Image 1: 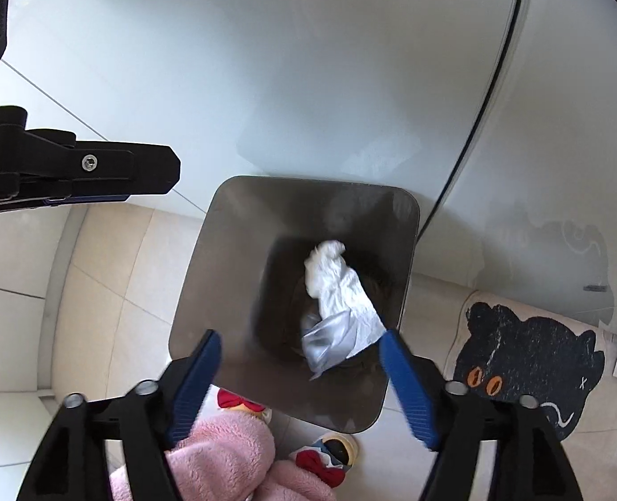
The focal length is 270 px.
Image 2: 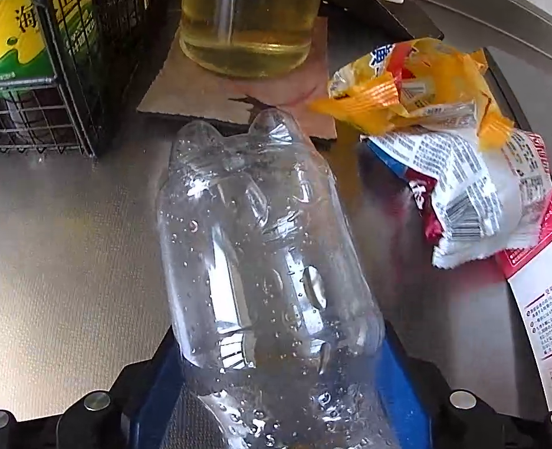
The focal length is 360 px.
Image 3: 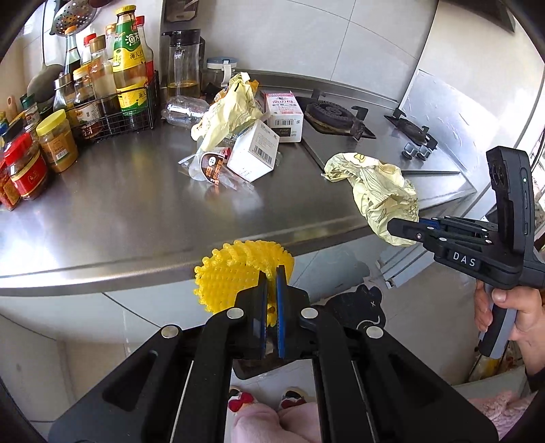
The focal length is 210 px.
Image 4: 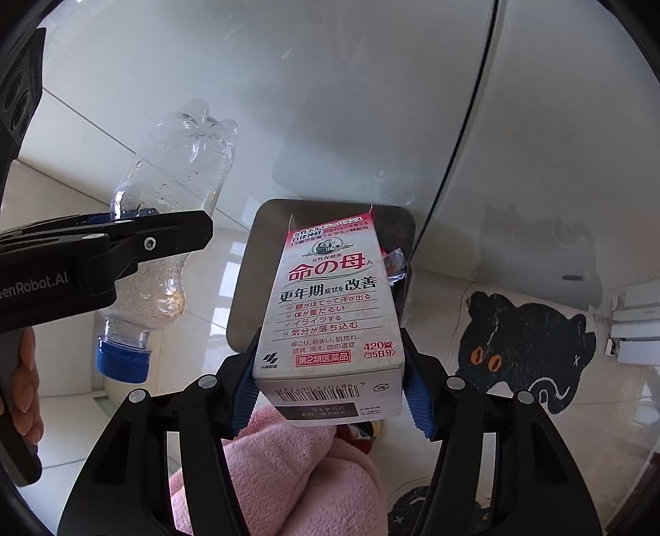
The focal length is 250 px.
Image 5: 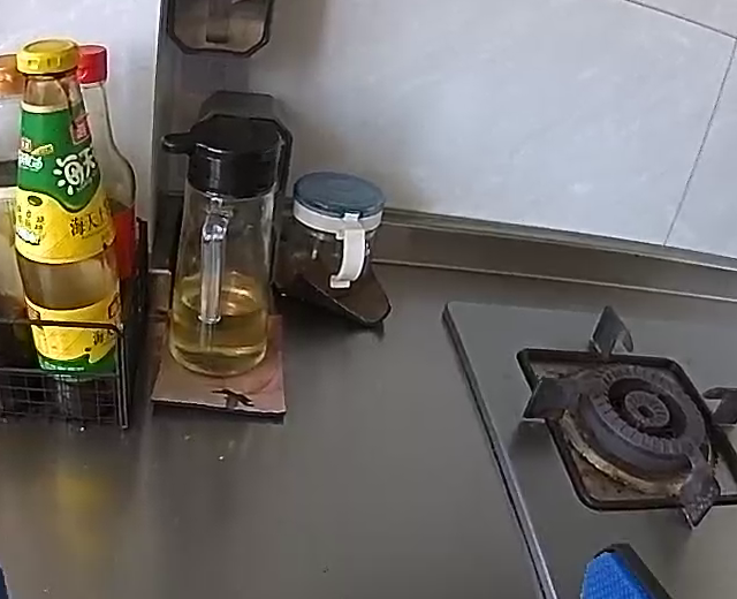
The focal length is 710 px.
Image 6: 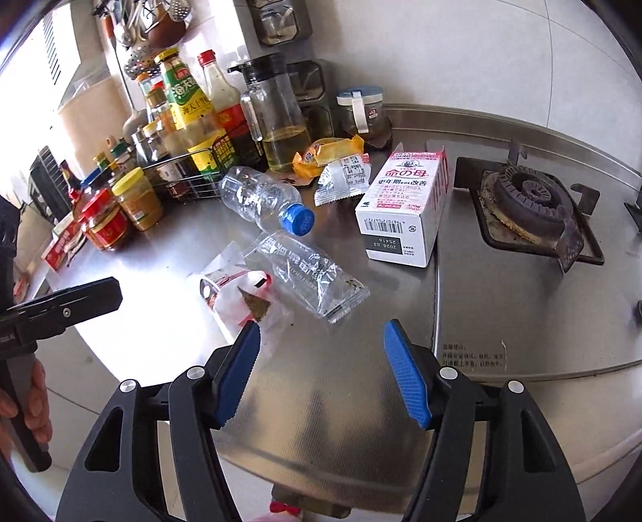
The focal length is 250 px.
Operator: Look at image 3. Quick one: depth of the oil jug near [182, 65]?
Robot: 12.3 inches
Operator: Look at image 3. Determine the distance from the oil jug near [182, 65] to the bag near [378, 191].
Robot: 16.8 inches
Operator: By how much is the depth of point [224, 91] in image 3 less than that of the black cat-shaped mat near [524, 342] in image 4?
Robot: 6.9 inches
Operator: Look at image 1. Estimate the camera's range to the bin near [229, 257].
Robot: 9.7 inches
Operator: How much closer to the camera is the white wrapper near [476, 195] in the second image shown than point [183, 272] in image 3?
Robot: 3.0 inches
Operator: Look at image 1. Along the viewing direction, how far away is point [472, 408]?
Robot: 2.4 inches
